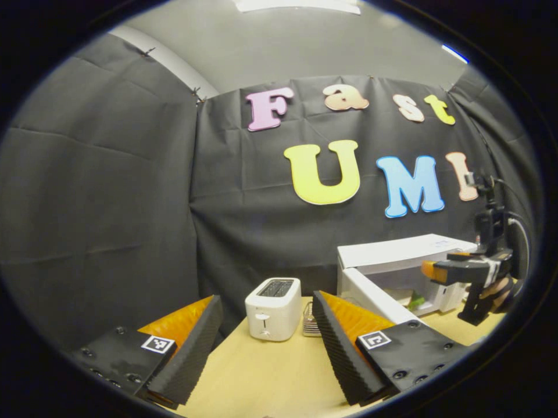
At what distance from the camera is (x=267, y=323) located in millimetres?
419

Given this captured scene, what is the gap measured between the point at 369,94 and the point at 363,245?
0.99 metres

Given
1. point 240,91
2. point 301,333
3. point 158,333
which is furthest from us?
point 240,91

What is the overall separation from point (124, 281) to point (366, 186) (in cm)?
106.5

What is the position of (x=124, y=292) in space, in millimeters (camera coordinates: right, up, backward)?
(-533, -335, -413)

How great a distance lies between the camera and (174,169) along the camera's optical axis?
2.572ft

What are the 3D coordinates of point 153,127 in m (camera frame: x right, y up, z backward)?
(-0.594, 0.455, -0.660)

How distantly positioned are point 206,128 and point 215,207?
577 mm

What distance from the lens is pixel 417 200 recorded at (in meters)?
0.71

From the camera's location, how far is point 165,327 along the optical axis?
7.7 cm

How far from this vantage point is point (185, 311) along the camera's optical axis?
0.344 feet

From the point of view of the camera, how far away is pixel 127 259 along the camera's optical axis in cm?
47.2

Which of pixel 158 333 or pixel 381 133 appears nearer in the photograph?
pixel 158 333

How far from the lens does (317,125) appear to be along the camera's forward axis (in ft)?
2.83

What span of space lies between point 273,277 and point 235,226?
32.0 centimetres

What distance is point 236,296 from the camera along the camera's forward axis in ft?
2.64

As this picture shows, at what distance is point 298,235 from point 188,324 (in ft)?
2.35

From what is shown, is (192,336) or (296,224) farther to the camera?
(296,224)

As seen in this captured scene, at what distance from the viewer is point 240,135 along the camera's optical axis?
93.1cm

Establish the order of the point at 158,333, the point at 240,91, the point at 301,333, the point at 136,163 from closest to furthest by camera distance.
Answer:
the point at 158,333
the point at 301,333
the point at 136,163
the point at 240,91

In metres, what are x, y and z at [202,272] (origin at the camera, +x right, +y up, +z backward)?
(-0.382, -0.368, -0.831)

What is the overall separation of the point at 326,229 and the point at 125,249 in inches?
31.61

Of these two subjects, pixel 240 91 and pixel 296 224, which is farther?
pixel 240 91
